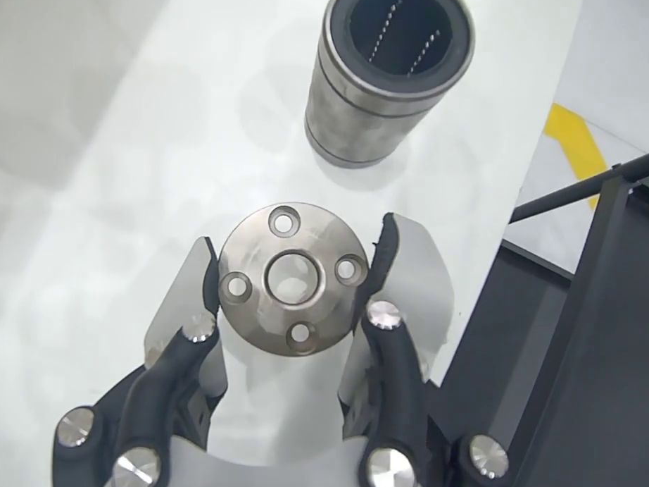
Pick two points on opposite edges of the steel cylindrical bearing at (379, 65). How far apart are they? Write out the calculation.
True size ≈ 4.8 cm
Endpoints: (324, 14), (428, 111)
Apparent size = √((428 - 324)² + (111 - 14)²) = 142 px
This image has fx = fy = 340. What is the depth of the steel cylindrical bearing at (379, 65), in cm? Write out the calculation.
Distance from the camera = focal length · true size / apparent size = 340 · 4.8 / 142 = 11.5 cm
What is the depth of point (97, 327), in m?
0.170
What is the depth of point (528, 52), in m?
0.182
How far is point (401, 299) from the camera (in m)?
0.083
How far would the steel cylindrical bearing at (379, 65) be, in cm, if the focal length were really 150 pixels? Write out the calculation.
Distance from the camera = focal length · true size / apparent size = 150 · 4.8 / 142 = 5.1 cm
